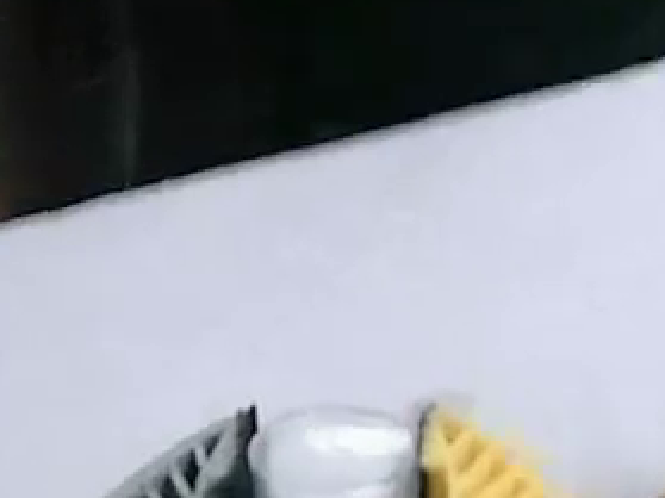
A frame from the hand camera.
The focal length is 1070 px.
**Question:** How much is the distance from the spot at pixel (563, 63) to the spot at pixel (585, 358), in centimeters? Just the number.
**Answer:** 40.4

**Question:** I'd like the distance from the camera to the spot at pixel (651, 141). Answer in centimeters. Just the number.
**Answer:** 50.9

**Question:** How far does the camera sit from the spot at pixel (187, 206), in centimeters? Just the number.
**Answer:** 52.1

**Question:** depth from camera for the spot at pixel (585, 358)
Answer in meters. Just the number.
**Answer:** 0.440

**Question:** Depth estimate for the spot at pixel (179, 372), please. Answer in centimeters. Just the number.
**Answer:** 46.7

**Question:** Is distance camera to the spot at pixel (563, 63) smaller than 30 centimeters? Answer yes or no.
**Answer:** No

